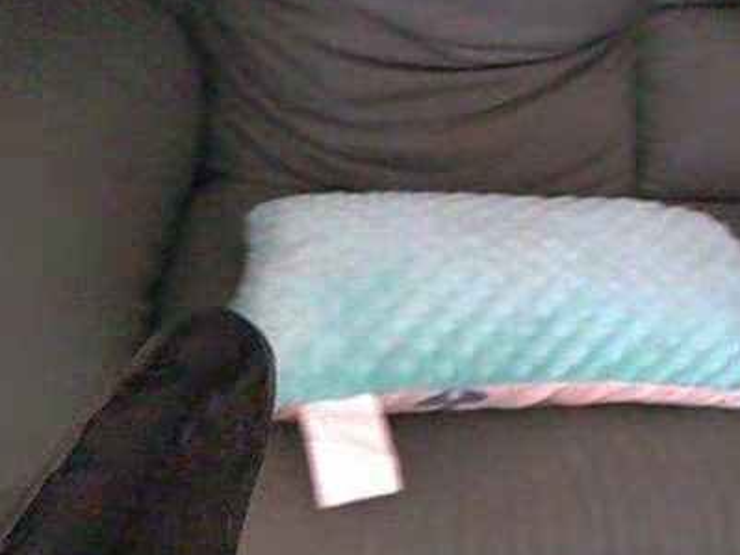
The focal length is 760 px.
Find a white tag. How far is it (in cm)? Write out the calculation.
Position in the image: (344, 431)
Endpoints: (340, 402), (361, 500)
Apparent span = √((361 - 340)² + (500 - 402)²) = 100 px
Actual span ≈ 6.1 cm
Distance = focal length · actual span / apparent span = 760 · 6.1 / 100 = 46.4 cm
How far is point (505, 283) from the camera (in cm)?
53.6
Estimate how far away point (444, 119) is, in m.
0.814
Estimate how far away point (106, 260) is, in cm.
51.2
